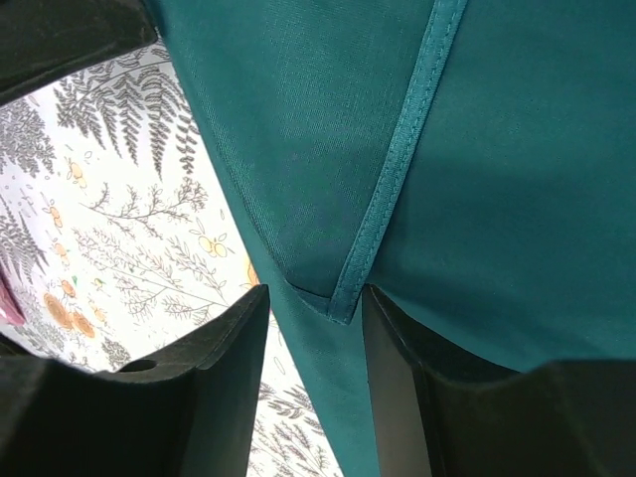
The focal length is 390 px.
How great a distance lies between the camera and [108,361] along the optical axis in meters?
0.353

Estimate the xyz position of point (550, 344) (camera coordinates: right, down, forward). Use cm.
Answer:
(7.8, 3.4, 13.1)

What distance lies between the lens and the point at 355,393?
18.9 centimetres

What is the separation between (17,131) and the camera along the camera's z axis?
254 mm

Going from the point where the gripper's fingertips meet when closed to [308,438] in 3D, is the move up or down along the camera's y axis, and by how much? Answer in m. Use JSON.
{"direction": "down", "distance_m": 0.101}

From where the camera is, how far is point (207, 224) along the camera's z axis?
0.644ft

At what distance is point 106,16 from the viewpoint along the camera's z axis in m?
0.115

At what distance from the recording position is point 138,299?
270mm

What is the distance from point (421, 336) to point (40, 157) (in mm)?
272

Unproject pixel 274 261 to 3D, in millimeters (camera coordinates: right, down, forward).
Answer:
(-19, 8, 169)

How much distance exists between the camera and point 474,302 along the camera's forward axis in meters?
0.138

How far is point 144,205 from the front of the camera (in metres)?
0.217

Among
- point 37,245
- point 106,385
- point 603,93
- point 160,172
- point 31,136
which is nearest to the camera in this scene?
point 106,385

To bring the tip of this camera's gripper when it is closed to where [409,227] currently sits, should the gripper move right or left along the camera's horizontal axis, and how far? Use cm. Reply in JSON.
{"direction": "right", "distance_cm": 3.4}

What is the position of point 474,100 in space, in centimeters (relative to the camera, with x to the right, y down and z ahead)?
(4.4, -4.0, 11.0)

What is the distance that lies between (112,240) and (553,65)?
0.826 ft

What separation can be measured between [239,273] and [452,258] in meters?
0.109

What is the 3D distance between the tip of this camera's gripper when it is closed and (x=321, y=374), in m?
0.064

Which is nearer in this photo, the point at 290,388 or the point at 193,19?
the point at 193,19

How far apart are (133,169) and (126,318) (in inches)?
5.40

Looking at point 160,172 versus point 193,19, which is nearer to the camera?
point 193,19

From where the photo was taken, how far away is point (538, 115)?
10.4 centimetres

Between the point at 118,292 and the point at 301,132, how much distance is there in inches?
8.33

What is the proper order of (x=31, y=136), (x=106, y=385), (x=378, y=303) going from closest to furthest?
(x=106, y=385) < (x=378, y=303) < (x=31, y=136)

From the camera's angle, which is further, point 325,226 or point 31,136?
point 31,136

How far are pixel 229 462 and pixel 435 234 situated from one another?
9.3 centimetres

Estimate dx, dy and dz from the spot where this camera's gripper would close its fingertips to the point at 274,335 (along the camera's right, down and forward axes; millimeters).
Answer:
(-22, 30, 60)
